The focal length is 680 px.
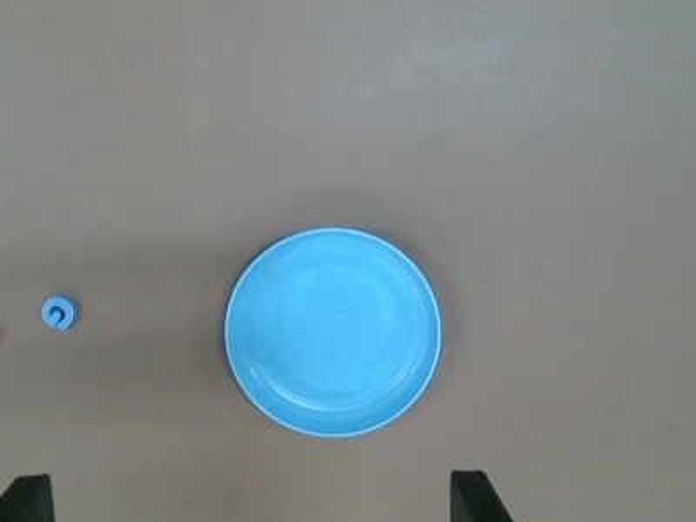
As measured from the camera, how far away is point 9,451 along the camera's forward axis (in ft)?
2.170

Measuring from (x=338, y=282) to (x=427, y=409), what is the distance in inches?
5.99

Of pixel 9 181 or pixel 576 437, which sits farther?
pixel 576 437

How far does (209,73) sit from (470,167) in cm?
25.3

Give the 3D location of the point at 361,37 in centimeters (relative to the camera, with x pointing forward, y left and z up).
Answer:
(59.8, -1.1, 20.0)

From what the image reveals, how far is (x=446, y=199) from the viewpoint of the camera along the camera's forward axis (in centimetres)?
62.6

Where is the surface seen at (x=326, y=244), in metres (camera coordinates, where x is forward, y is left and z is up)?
(0.621, 0.021, 0.016)

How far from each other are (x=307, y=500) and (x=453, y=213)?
0.318m

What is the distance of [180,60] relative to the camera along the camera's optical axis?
598 mm

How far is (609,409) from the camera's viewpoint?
665 mm

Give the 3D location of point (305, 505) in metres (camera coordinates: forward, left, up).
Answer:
(0.677, 0.043, -0.243)

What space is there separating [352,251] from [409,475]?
232 mm

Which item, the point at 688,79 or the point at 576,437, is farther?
the point at 576,437

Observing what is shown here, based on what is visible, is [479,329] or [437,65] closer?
[437,65]

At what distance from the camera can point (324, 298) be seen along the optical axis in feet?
2.085

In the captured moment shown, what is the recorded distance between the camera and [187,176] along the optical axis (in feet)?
2.023

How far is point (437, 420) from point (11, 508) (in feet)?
1.856

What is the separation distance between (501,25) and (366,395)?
1.186 ft

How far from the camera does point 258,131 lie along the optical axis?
611 millimetres

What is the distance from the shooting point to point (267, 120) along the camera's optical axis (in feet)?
2.001

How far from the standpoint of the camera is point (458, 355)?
2.140 ft
